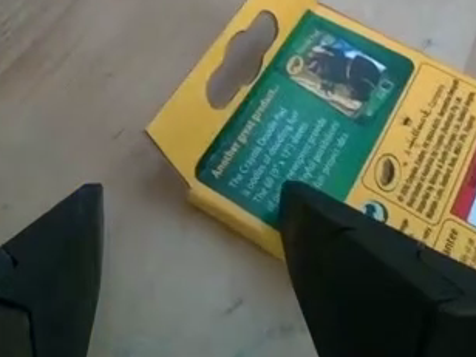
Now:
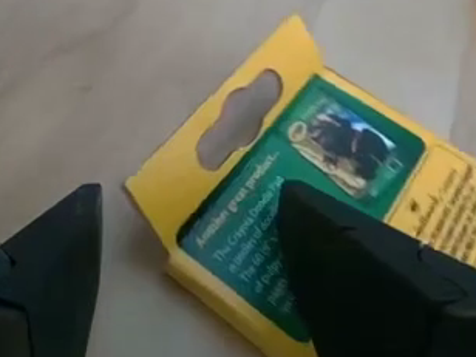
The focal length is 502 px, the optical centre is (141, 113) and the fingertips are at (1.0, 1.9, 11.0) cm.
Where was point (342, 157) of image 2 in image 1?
[338, 84]
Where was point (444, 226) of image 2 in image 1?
[434, 135]
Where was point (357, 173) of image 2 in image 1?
[353, 97]
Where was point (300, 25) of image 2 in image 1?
out of view
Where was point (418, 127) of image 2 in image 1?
[406, 49]
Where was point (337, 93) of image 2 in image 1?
[329, 25]
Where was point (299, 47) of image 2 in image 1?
out of view
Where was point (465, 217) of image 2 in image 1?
[453, 125]
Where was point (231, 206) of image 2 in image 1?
[240, 138]
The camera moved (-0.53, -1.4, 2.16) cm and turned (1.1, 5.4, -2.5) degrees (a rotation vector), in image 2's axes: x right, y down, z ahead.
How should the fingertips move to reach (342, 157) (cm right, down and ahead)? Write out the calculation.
In image 1: (338, 84)
Lens distortion: small
With the camera's turn undone = (338, 84) rotated by (-1.1, -5.4, 2.5) degrees = (286, 102)
Shift in x = 286 - 342 = -56 px
Pixels from centre = 286 - 141 = 145 px
Depth = (focal length × move right - pixels from centre × move ahead) / shift = (502 × (-0.53) - 145 × 2.16) / (-56) = (-266.06 - 313.2) / (-56) = -579.26 / (-56) = 10.3 cm
Right of the camera = (x - centre x) × depth / focal length = (342 - 141) × 10.3 / 502 = 4.1 cm
Down from the camera = (y - centre y) × depth / focal length = (157 - 113) × 10.3 / 502 = 0.9 cm
From the fingertips = (right, down, depth) - fingertips = (4.1, 0.9, 10.3) - (1.0, 1.9, 11.0) = (3.1, -1.0, -0.7) cm
Between the fingers? maybe
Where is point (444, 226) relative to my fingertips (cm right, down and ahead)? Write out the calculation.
In image 1: (434, 135)
Lens distortion: small
With the camera's turn undone = (434, 135) rotated by (-1.1, -5.4, 2.5) degrees = (373, 155)
Shift in x = 373 - 444 = -71 px
Pixels from centre = 373 - 141 = 232 px
Depth = (focal length × move right - pixels from centre × move ahead) / shift = (502 × (-0.53) - 232 × 2.16) / (-71) = (-266.06 - 501.12) / (-71) = -767.18 / (-71) = 10.8 cm
Right of the camera = (x - centre x) × depth / focal length = (444 - 141) × 10.8 / 502 = 6.5 cm
Down from the camera = (y - centre y) × depth / focal length = (226 - 113) × 10.8 / 502 = 2.4 cm
From the fingertips = (right, down, depth) - fingertips = (6.5, 2.4, 10.8) - (1.0, 1.9, 11.0) = (5.5, 0.5, -0.2) cm
Between the fingers? no
